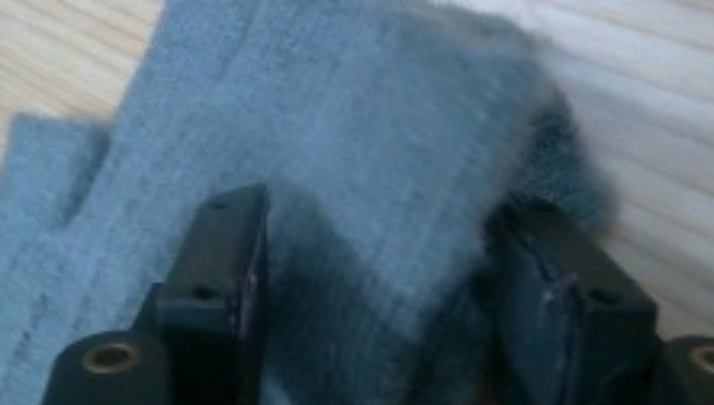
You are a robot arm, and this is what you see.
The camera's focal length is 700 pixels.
Tell me which of the point at (107, 181) and the point at (512, 355) sits nearer to the lens. Answer in a sentence.
Answer:
Out of the point at (107, 181) and the point at (512, 355), closest to the camera is the point at (512, 355).
depth from camera for the bunched grey fabric at (348, 101)
(Unit: mm) No need to be exact. Answer in a sentence.
Answer:
The estimated depth of the bunched grey fabric at (348, 101) from the camera is 101 millimetres.
For this image, determine the depth of the point at (217, 303). (Unit: mm) No need to be exact. Tell me briefly.
Answer:
The depth of the point at (217, 303) is 69 millimetres.
In terms of distance from the camera, by what margin does the point at (709, 104) exceed the point at (413, 361) (mm)? No need to be exact. Answer in a sentence.
Answer:
Along the optical axis, the point at (709, 104) is offset behind the point at (413, 361) by 24 millimetres.
The bunched grey fabric at (348, 101) to the point at (413, 361), how far (mm)? No need to be exact. Answer in a sentence.
Answer:
The segment joining the bunched grey fabric at (348, 101) and the point at (413, 361) has a length of 38 millimetres.
Does the gap between the lens and the point at (114, 319) exceed 45 millimetres? Reply YES or NO.
Answer:
YES
What is the depth value of the point at (606, 223) (mm)? No need to be exact. Answer in a sentence.
Answer:
The distance between the lens and the point at (606, 223) is 103 millimetres.
